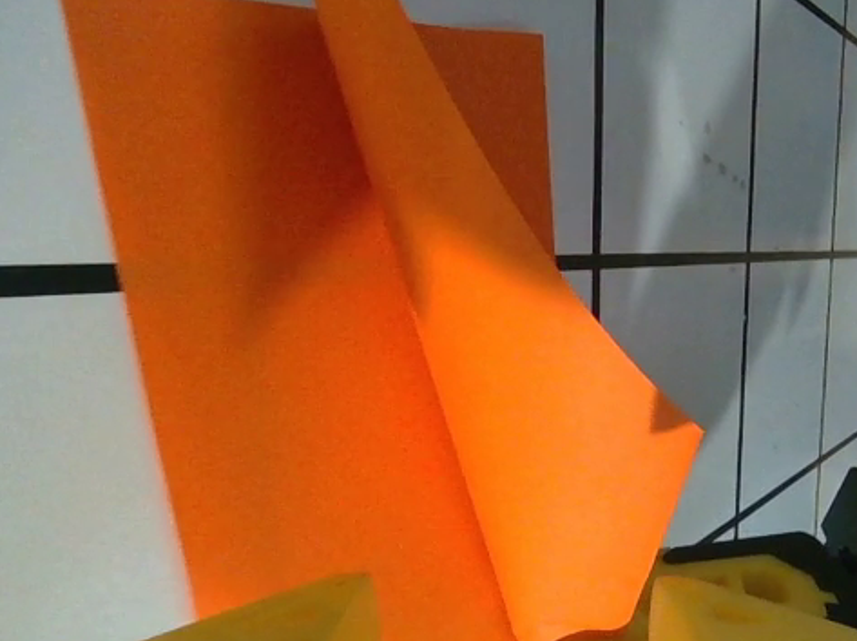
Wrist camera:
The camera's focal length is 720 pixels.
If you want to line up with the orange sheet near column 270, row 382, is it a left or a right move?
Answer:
Left
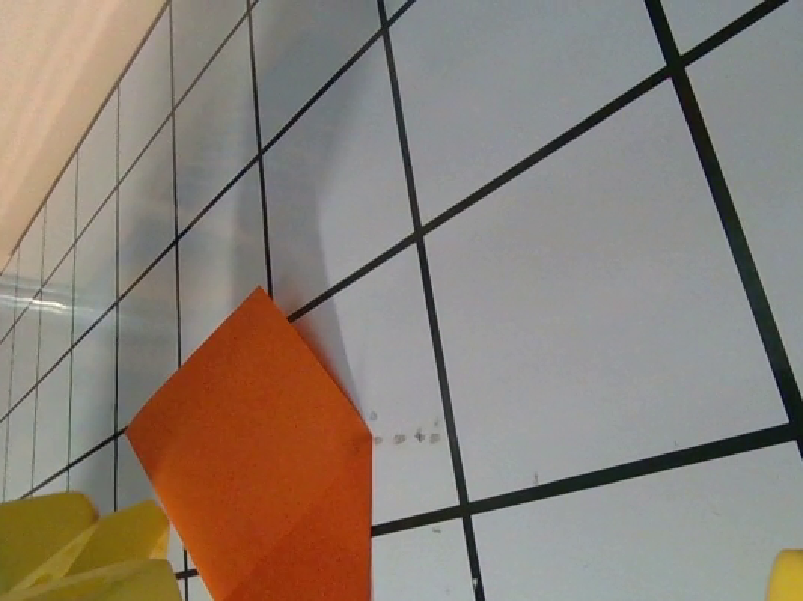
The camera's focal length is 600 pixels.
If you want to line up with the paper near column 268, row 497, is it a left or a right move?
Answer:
Left
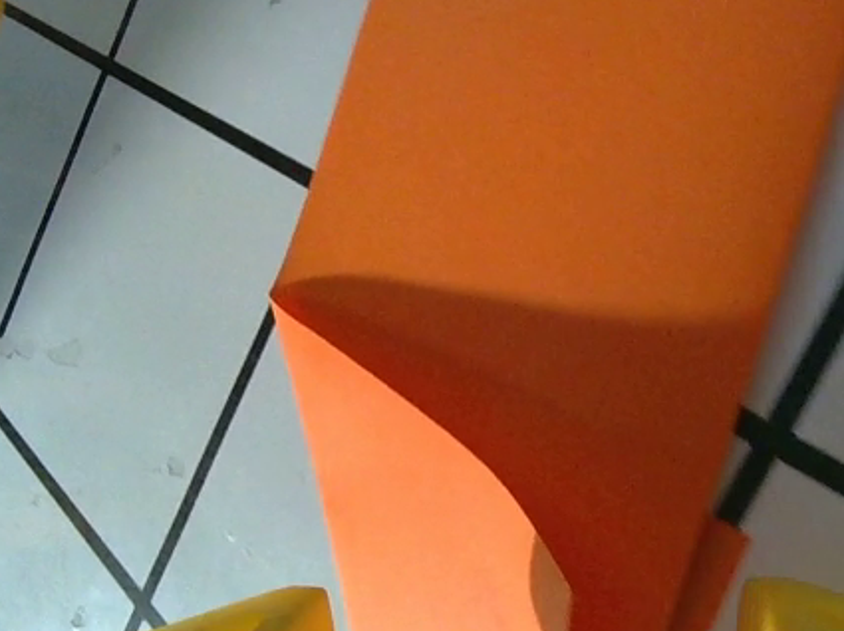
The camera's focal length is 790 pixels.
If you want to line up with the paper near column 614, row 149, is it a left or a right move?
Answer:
Right
